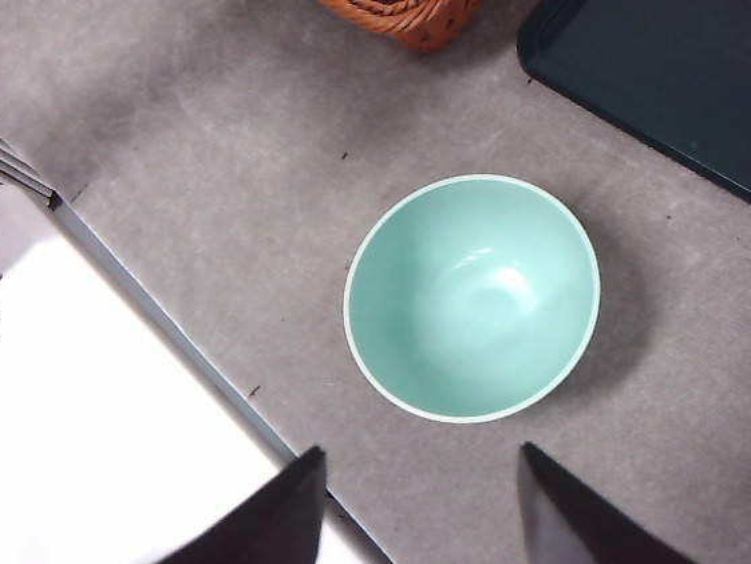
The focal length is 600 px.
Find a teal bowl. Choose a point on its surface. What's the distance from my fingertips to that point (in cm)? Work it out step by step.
Where the fingertips would meet: at (423, 464), depth ≈ 12.3 cm
Teal bowl: at (471, 298), depth ≈ 33.1 cm
Ahead = object depth - fingertip depth = 33.1 - 12.3 = 20.8 cm
Right of the fingertips ≈ 2.8 cm
Down from the fingertips ≈ -4.2 cm
Straight-line distance = √(ahead² + right² + down²) = √(20.8² + 2.8² + (-4.2)²) = 21.4 cm
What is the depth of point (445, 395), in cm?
29.2
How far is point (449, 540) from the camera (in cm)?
30.2
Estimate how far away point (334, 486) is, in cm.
32.7
